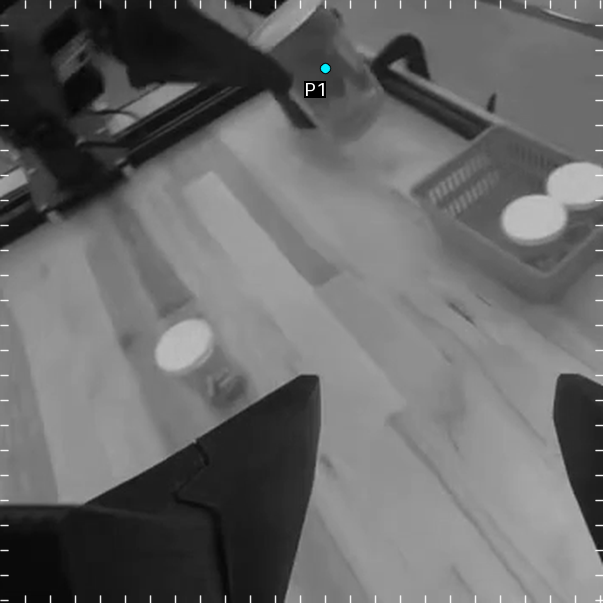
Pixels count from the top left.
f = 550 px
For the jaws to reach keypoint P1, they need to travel 1.6 inches to the left, 2.7 inches up and 8.0 inches forward.
